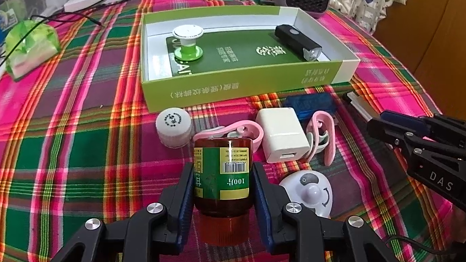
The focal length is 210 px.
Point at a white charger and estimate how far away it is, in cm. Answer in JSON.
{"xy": [285, 134], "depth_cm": 14.8}
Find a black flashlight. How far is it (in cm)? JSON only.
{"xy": [297, 42], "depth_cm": 24.4}
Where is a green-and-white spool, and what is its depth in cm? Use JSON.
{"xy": [188, 42], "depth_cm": 21.2}
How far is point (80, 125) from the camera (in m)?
0.162
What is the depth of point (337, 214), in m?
0.125
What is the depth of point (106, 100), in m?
0.183
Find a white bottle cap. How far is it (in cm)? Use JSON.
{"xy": [173, 127], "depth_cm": 14.7}
